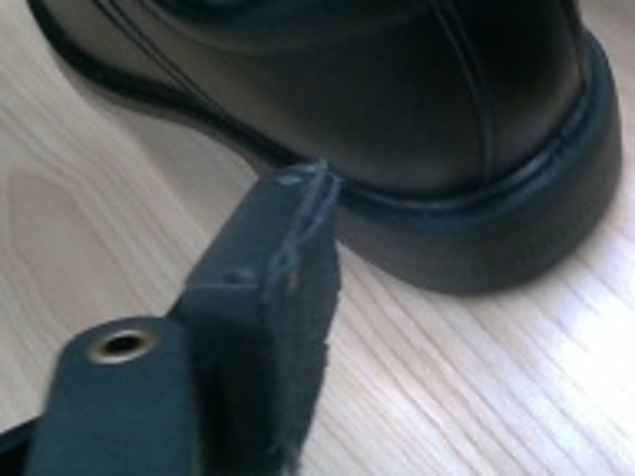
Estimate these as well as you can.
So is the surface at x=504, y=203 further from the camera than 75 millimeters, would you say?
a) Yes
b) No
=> a)
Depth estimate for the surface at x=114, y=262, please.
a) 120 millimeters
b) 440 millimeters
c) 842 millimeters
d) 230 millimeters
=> d)
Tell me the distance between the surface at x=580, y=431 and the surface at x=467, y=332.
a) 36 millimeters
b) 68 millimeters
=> a)
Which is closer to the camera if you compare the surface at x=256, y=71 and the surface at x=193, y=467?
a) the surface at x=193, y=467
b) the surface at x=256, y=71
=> a)
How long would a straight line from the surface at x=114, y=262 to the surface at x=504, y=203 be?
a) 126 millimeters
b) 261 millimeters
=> a)
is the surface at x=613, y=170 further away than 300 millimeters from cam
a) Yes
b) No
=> b)
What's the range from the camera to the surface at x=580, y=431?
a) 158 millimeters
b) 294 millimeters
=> a)
